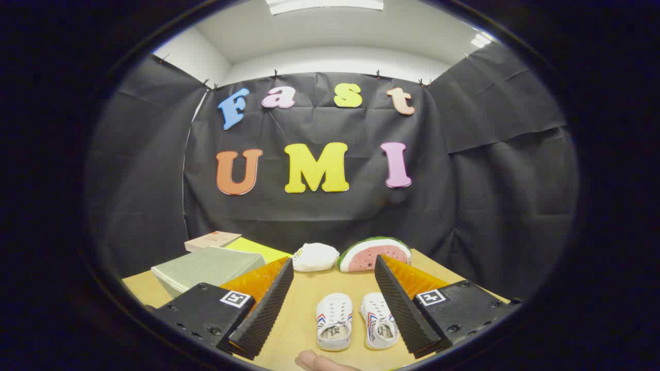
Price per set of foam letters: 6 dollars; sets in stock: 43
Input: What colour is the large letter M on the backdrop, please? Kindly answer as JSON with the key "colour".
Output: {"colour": "yellow"}
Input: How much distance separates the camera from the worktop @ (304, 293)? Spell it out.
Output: three hundred eighty-nine millimetres
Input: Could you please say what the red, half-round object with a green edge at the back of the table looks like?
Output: A watermelon slice
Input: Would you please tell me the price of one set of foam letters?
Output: One set of foam letters costs 6 dollars.
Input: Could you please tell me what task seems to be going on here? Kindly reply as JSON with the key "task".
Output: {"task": "using a two-jaw gripper to handle or arrange a pair of shoes on a table"}
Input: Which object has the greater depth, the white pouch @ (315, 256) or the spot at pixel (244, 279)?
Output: the white pouch @ (315, 256)
